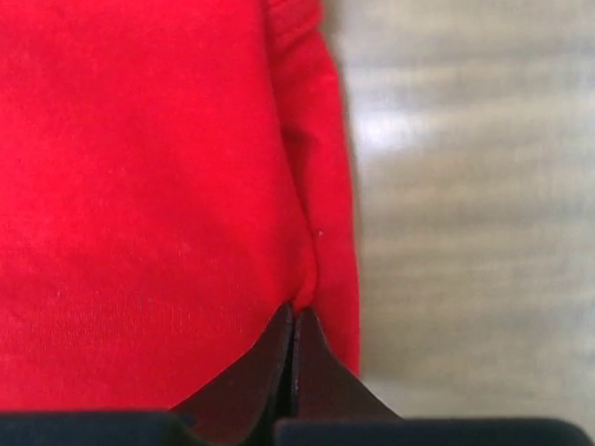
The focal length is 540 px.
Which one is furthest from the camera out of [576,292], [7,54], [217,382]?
[7,54]

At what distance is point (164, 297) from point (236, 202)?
0.04m

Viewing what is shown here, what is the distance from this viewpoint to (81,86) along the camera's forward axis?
15.4cm

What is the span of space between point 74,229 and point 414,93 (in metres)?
0.10

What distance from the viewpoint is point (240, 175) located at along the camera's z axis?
5.72 inches

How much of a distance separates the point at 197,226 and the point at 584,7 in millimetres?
109

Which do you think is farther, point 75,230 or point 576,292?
point 75,230

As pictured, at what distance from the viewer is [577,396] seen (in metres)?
0.14

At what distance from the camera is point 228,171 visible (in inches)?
5.76

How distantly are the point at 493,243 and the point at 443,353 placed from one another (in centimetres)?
3.4

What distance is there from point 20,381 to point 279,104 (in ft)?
0.41

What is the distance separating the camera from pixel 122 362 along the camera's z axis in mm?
166

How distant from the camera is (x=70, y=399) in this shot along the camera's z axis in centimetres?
17.5

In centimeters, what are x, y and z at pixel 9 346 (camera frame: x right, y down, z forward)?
(-9.3, 4.0, 17.6)

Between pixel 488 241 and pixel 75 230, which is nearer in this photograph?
pixel 488 241

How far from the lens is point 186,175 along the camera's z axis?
0.15 m

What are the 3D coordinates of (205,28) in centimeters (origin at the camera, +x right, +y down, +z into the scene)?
(-2.3, -5.0, 14.2)

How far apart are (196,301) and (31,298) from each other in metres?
0.06

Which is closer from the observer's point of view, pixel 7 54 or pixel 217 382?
pixel 217 382

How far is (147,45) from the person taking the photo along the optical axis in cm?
14.7

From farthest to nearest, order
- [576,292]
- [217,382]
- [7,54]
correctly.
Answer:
[7,54]
[576,292]
[217,382]

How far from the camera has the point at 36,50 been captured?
0.507 feet

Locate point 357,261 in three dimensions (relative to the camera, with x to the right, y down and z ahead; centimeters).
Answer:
(1.6, 1.0, 14.8)
